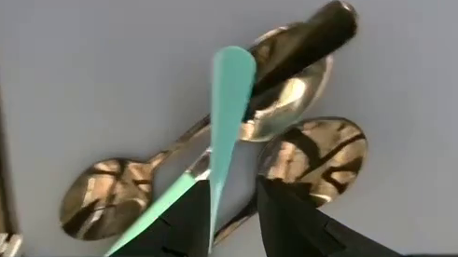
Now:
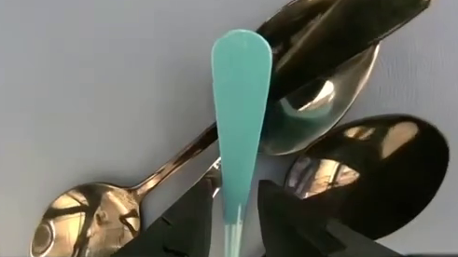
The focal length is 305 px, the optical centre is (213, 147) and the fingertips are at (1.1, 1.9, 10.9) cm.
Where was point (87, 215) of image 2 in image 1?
[115, 179]
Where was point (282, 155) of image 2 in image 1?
[256, 141]
